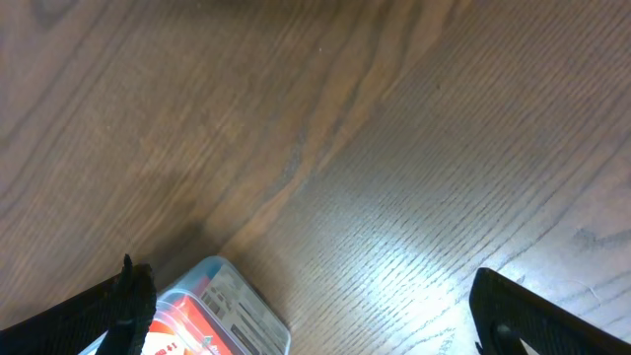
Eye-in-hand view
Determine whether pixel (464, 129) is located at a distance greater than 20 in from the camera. no
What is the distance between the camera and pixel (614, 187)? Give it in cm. approximately 23.7 cm
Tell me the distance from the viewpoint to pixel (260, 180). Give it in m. approximately 0.268 m
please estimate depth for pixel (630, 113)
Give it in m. approximately 0.225 m
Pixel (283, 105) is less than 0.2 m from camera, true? no
